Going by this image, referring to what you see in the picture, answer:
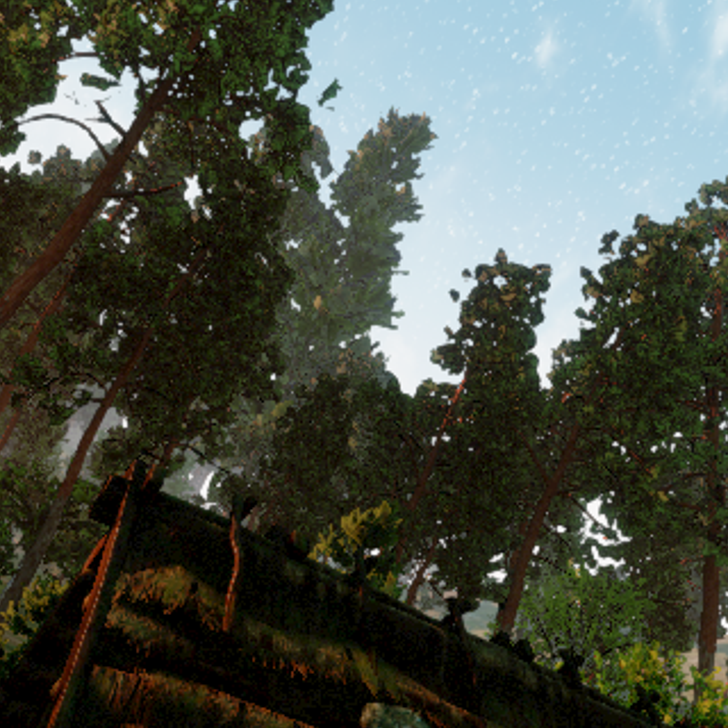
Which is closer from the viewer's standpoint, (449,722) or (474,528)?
(449,722)

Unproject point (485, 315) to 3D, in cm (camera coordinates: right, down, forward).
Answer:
(893, -362, 5398)

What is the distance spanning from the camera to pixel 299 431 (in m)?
51.4

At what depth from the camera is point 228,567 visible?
351 inches

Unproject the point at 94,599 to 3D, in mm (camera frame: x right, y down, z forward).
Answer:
(-2817, 2454, 7508)

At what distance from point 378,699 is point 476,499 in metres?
38.8

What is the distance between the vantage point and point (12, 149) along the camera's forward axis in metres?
43.9

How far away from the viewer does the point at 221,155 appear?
48626 millimetres

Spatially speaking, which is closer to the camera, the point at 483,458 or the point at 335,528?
the point at 483,458

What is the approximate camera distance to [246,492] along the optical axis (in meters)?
49.5

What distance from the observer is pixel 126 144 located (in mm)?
42709

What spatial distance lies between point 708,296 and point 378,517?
169 ft

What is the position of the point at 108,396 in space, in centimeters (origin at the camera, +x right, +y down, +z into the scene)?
(-1342, 171, 3772)

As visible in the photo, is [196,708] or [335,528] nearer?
[196,708]

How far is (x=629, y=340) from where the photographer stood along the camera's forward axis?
5185cm

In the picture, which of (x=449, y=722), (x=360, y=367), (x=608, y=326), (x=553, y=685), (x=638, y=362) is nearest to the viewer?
(x=449, y=722)

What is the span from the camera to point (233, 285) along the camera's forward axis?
143 feet

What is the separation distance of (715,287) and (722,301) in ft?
8.65

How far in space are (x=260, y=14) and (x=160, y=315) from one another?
18823 millimetres

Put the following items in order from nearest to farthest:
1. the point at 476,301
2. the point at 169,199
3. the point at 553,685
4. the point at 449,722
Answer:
the point at 449,722, the point at 553,685, the point at 476,301, the point at 169,199

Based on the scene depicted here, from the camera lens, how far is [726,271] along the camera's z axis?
61705 millimetres

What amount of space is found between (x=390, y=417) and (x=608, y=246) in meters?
21.5

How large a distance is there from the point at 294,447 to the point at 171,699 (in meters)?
43.4
